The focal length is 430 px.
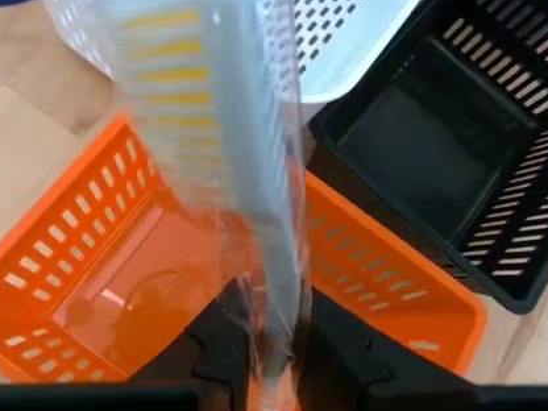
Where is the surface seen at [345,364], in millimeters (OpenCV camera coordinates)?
(11, 24, 66)

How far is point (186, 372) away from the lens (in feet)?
0.197

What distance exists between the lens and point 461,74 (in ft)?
0.887

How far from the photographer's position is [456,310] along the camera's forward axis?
0.551ft

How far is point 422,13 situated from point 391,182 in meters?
0.085

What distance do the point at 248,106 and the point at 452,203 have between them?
19.4 centimetres

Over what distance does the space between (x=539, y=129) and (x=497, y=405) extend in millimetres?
272

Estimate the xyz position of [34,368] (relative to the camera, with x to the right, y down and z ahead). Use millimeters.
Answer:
(-74, 50, 122)

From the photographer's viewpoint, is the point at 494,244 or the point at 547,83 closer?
the point at 494,244

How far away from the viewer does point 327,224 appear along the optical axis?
0.558 ft

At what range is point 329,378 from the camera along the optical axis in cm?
7.4

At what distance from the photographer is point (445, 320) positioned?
171 millimetres

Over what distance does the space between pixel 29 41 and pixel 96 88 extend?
0.136 feet

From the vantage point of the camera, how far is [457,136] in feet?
0.841

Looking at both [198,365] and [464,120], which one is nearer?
[198,365]

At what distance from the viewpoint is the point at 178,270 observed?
0.188 metres

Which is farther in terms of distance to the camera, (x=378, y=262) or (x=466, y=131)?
(x=466, y=131)
